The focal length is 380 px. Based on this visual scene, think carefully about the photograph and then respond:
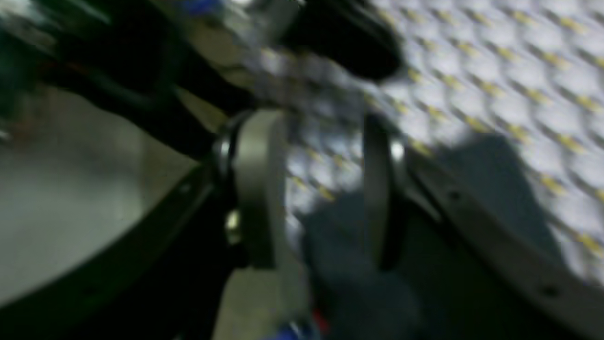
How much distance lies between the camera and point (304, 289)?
258 mm

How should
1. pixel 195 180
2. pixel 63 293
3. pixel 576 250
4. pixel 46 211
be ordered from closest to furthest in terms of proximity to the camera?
1. pixel 63 293
2. pixel 195 180
3. pixel 576 250
4. pixel 46 211

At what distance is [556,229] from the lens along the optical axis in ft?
0.658

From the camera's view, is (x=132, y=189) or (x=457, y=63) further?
(x=132, y=189)

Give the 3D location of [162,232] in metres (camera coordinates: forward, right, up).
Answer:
(0.073, -0.026, -0.012)

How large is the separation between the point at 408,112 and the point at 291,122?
101mm

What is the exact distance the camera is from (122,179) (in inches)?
59.99

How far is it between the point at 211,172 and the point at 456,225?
5.6 cm

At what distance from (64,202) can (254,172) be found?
1.451 meters

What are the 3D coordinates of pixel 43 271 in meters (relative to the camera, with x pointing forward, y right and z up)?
(1.164, -0.770, -0.304)

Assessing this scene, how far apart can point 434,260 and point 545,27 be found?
0.765ft

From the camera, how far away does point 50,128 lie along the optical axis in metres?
1.383

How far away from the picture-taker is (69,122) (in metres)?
1.454

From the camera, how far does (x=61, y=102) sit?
146.9 cm

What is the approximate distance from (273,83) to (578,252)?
0.261 metres

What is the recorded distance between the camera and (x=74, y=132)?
1.451 m

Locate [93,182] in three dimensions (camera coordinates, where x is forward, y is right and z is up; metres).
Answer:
(1.416, -0.762, -0.047)

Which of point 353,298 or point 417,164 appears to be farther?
point 353,298

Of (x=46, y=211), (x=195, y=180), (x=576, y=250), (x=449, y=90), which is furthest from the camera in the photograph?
(x=46, y=211)

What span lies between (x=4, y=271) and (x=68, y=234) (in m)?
0.206

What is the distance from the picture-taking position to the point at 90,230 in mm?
1335

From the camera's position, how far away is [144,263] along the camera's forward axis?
6.4 cm

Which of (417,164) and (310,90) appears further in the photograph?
(310,90)
